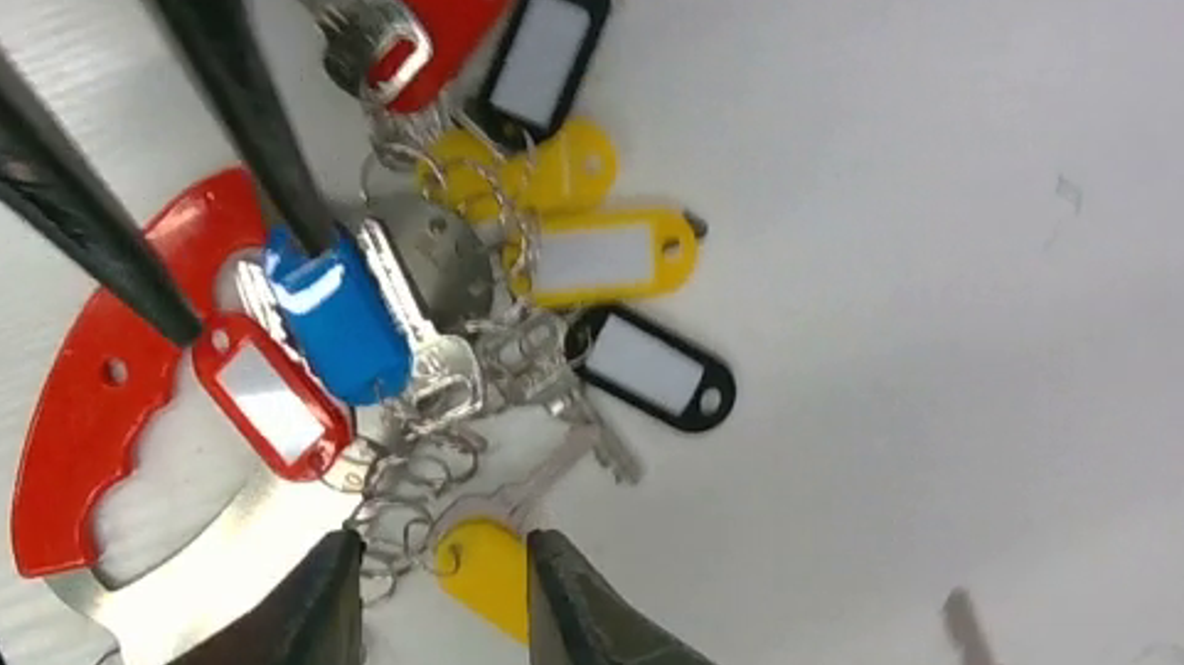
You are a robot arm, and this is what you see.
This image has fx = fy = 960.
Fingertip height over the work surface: 10.1 cm
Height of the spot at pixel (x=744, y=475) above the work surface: 0.0 cm
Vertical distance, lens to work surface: 24.4 cm
